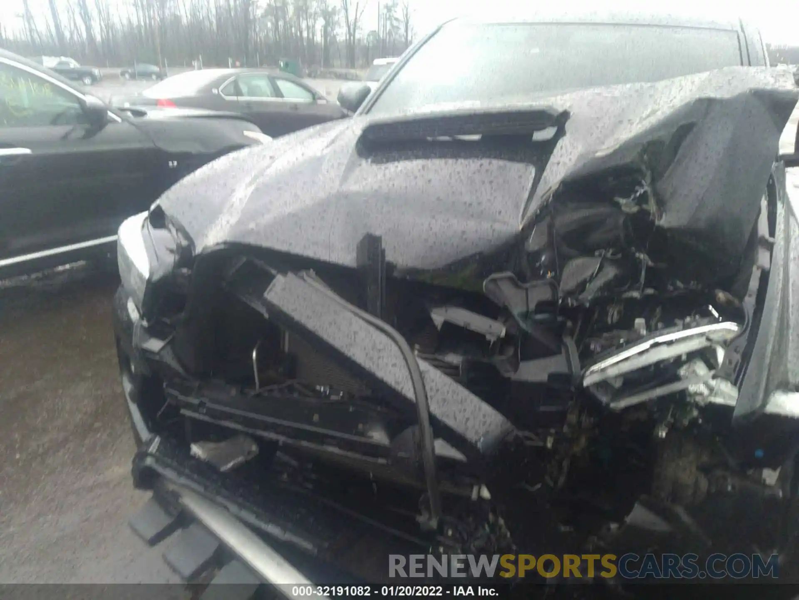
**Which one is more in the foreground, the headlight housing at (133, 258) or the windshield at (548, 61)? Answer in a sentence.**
Weighing the headlight housing at (133, 258) against the windshield at (548, 61) for camera distance, the nearer is the headlight housing.

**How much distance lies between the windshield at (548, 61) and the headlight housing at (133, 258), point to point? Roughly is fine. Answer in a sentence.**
The windshield at (548, 61) and the headlight housing at (133, 258) sit about 150cm from each other.

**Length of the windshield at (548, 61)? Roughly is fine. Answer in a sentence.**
The real-world length of the windshield at (548, 61) comes to approximately 117cm.

